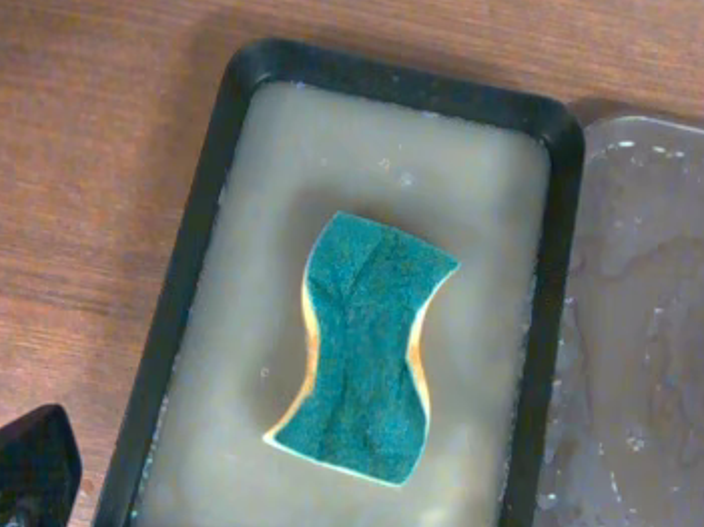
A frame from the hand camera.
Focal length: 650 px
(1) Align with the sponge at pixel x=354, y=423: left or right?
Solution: left
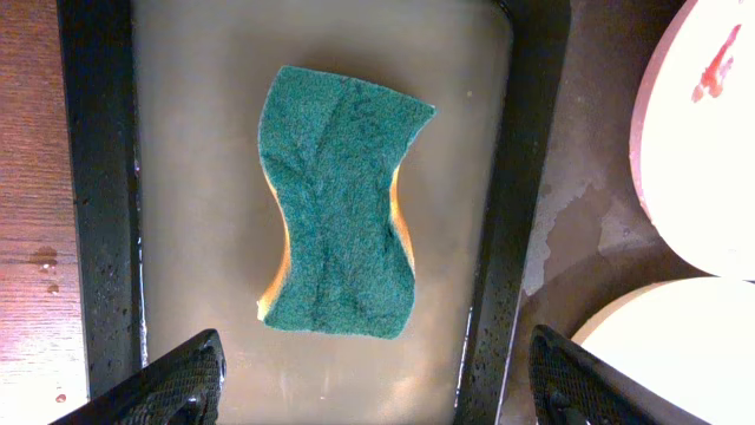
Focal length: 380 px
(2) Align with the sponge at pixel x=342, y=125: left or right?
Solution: left
